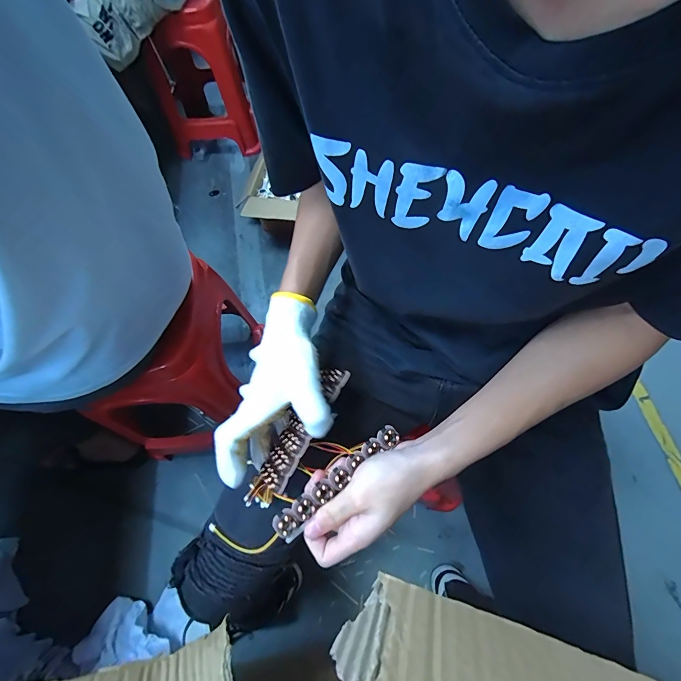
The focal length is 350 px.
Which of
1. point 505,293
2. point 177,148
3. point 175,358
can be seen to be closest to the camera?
point 505,293

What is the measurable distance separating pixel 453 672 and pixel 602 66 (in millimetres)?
292

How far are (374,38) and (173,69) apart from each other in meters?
1.53

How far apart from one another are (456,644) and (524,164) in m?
0.28

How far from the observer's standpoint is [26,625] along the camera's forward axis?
2.451 ft

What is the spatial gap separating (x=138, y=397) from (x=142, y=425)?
30.9cm

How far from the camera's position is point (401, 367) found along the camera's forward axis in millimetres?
388

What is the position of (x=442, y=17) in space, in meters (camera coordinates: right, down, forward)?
(0.050, -0.158, 0.171)

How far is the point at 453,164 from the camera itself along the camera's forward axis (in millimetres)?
242

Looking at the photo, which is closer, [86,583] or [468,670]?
[468,670]

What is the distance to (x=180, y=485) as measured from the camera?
899 mm

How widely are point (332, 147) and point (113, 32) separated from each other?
4.097 feet

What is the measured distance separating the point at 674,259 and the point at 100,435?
1039 mm

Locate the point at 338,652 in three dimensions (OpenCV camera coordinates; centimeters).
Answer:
(-0.1, 15.8, 17.7)

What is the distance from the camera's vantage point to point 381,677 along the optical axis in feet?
0.52

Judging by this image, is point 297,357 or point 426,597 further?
point 297,357

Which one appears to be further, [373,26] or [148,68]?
[148,68]

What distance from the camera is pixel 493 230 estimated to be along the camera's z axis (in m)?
0.26

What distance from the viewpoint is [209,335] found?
655 mm

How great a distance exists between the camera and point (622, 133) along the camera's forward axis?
0.18 m

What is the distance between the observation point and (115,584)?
808 millimetres

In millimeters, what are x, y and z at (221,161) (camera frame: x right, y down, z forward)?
(-496, -748, 1454)

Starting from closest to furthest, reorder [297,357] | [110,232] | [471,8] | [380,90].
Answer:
[471,8]
[380,90]
[297,357]
[110,232]
